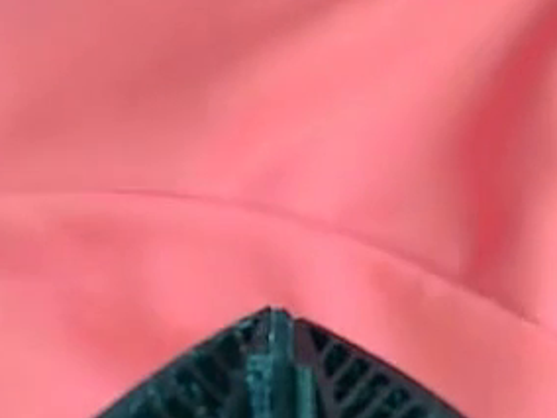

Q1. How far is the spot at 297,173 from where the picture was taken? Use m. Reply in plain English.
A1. Estimated at 0.185 metres.

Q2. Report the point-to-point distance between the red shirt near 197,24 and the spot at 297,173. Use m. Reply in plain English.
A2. I get 0.037 metres.

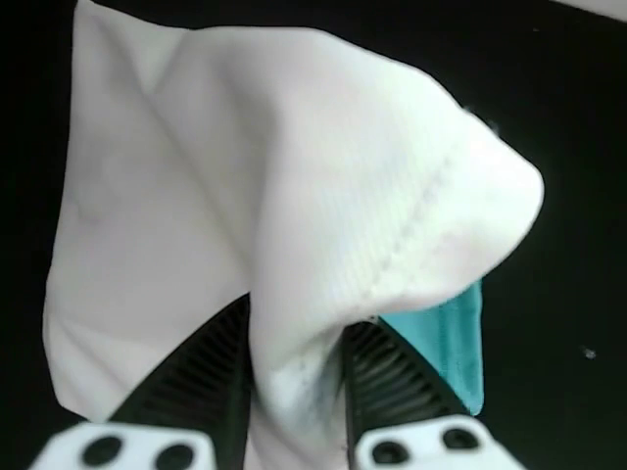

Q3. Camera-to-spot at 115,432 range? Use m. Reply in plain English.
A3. About 0.074 metres from the camera.

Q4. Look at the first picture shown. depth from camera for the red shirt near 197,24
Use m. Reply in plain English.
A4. Approximately 0.182 metres.

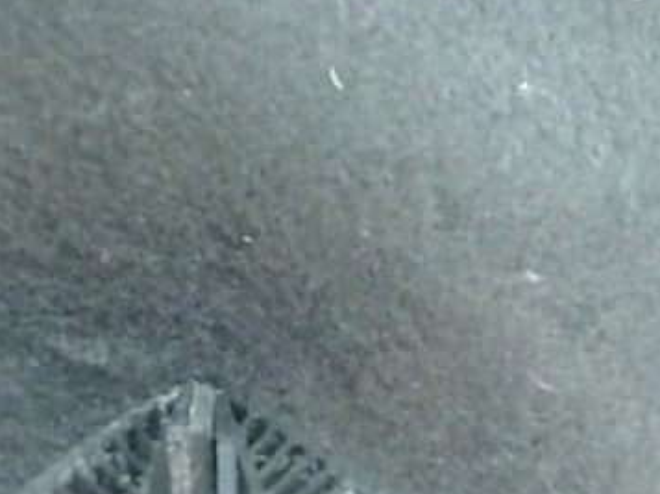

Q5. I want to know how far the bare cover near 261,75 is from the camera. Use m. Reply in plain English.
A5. It's roughly 0.137 metres from the lens.

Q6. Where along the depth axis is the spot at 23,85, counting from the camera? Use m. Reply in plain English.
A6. Somewhere near 0.129 metres.

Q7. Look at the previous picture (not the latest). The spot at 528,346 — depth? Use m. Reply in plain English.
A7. About 0.254 metres.

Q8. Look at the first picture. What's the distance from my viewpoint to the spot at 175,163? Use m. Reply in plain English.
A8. Maybe 0.181 metres.

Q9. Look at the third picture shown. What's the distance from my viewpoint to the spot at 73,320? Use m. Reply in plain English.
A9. Roughly 0.132 metres from the viewpoint.

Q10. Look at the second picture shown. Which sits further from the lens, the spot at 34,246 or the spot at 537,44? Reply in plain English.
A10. That's the spot at 537,44.

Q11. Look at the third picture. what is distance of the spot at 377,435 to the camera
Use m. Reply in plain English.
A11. 0.136 metres.

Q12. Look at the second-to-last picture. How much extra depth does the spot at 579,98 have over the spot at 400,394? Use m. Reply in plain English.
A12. About 0.199 metres further away.

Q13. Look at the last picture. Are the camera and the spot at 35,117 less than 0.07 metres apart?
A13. no

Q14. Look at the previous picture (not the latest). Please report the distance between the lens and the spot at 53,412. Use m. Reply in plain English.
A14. 0.195 metres or so.

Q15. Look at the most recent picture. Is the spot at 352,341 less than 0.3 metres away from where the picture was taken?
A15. yes

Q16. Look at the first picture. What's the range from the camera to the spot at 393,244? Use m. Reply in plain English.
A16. It's roughly 0.185 metres from the lens.

